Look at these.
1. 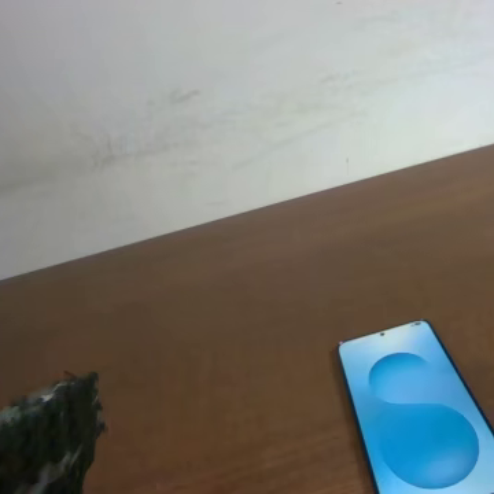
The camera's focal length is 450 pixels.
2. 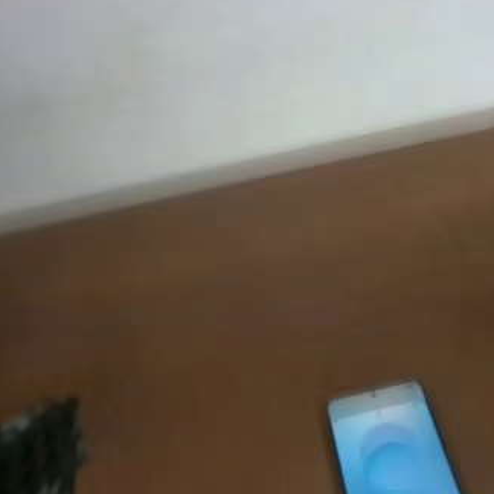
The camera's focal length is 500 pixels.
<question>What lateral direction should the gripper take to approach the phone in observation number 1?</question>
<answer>Right</answer>
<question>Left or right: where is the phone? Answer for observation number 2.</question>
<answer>Right</answer>
